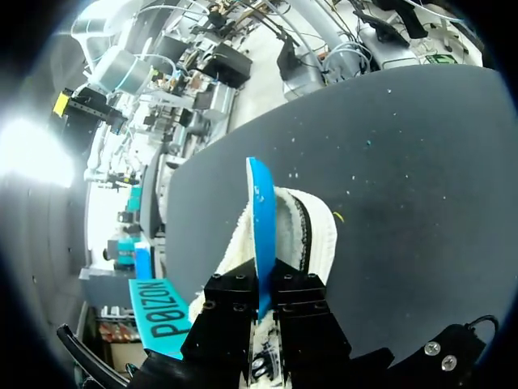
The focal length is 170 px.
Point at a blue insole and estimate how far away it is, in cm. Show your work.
Pixel: (261, 219)
Edges: (254, 239), (276, 237)
Span in the image = √((276 − 254)² + (239 − 237)²) = 22 px
Actual span ≈ 1.2 cm
Depth = focal length × actual span / span in the image = 170 × 1.2 / 22 = 9.3 cm
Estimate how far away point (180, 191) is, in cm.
47.3
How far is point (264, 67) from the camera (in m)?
1.53
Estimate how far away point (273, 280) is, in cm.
8.4
